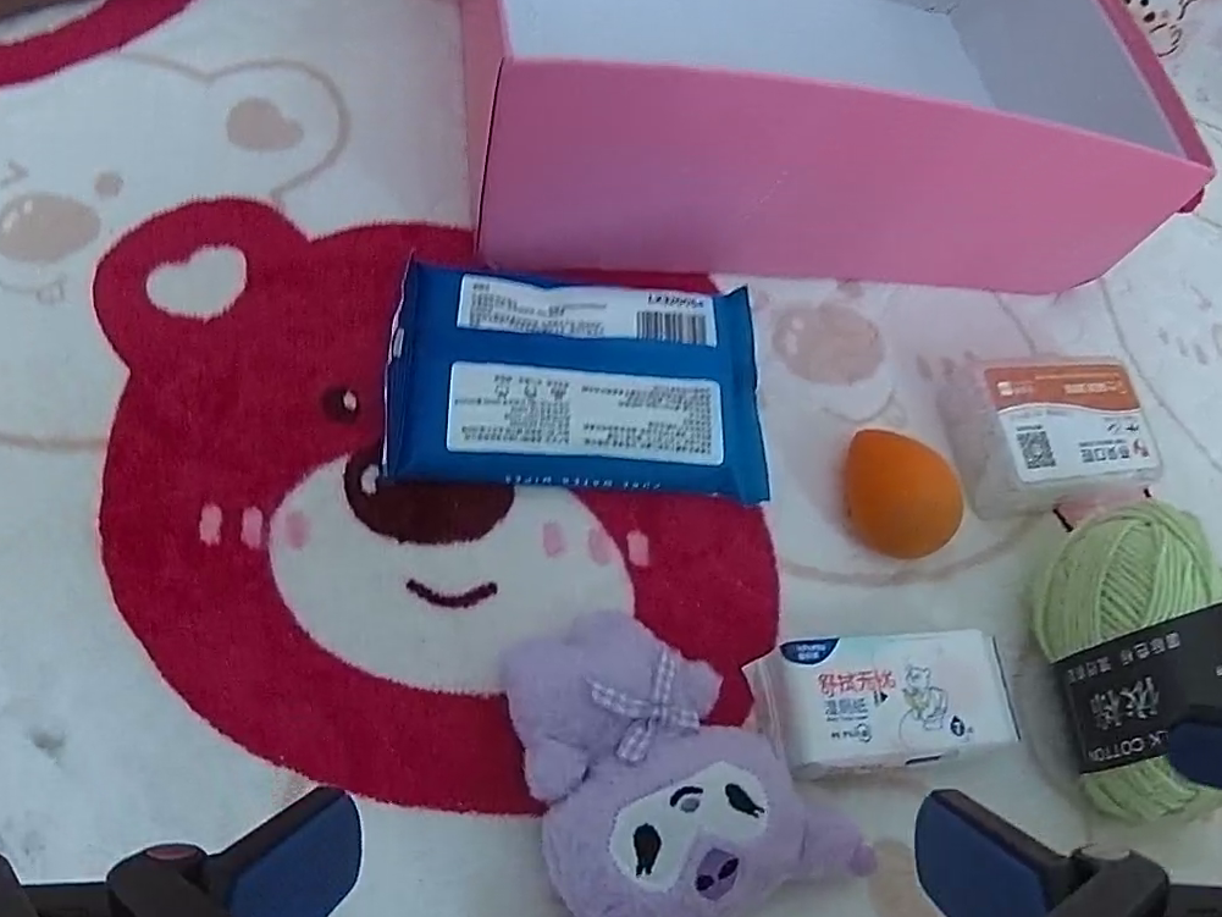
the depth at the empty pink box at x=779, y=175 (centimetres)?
It's about 28.1 centimetres away.
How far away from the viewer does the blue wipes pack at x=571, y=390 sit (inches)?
Somewhere near 11.5 inches.
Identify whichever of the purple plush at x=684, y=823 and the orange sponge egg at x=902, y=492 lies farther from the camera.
The orange sponge egg, I'd say.
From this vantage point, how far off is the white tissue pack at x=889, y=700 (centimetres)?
Roughly 28.4 centimetres.
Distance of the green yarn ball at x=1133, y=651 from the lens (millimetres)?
It's about 270 millimetres away.
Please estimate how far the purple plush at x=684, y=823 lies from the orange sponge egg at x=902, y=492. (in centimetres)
Looks like 13.8 centimetres.
